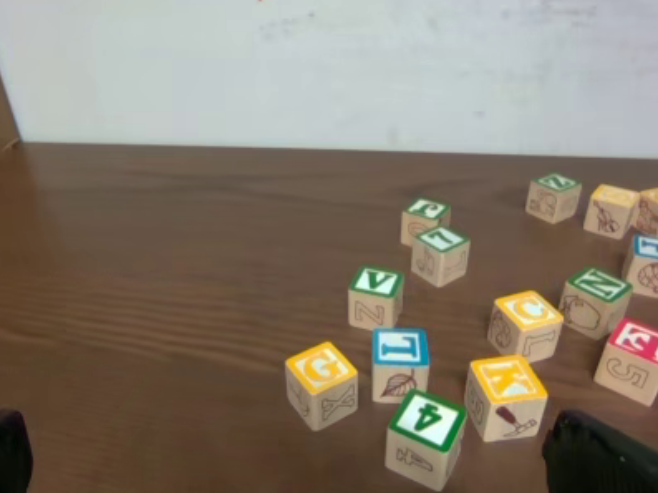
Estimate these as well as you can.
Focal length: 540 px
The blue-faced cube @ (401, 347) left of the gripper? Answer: No.
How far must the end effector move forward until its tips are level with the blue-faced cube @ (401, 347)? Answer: 176mm.
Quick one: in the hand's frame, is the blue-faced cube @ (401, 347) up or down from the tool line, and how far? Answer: Down by 108mm.
